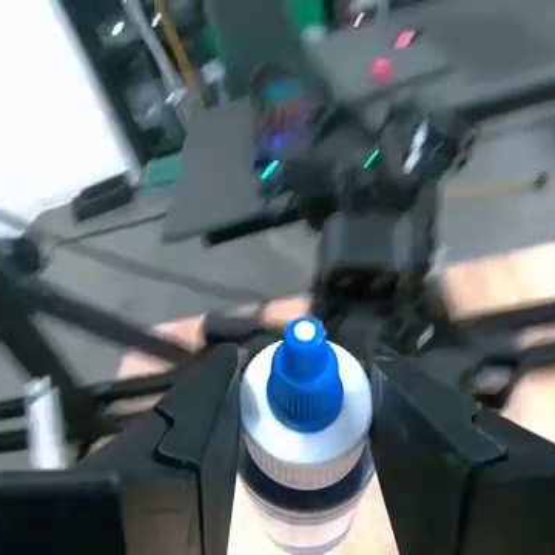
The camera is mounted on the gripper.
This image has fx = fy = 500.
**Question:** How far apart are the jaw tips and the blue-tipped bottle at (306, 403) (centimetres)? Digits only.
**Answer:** 1.9

